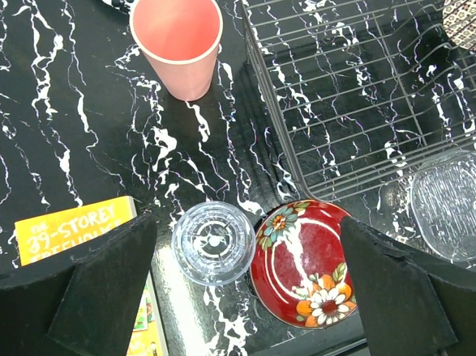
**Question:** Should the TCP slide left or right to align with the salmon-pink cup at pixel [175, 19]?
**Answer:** The salmon-pink cup at pixel [175, 19]? left.

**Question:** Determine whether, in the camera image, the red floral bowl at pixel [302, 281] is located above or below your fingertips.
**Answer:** The red floral bowl at pixel [302, 281] appears below the fingertips in the camera image.

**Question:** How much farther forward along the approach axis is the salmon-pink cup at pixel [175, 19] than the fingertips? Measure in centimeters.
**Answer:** Roughly 27.4 cm ahead of the tips.

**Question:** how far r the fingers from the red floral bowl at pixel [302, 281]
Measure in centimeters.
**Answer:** 28.1 cm from the fingertips.

